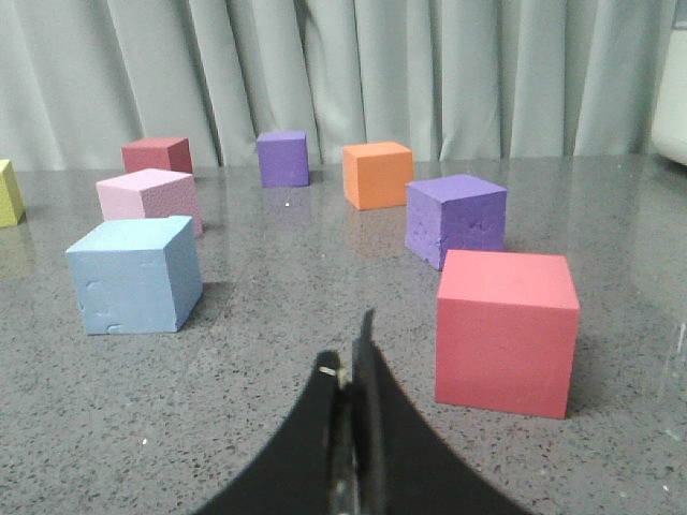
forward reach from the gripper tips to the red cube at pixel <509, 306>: 11.5 cm.
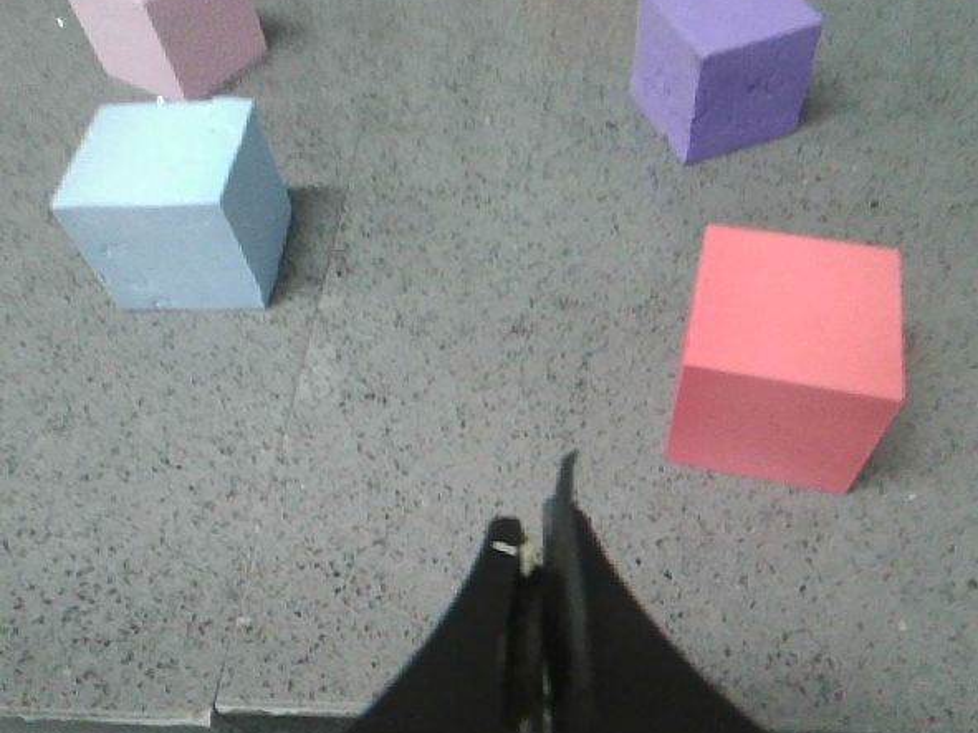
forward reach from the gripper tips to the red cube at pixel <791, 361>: 12.4 cm.
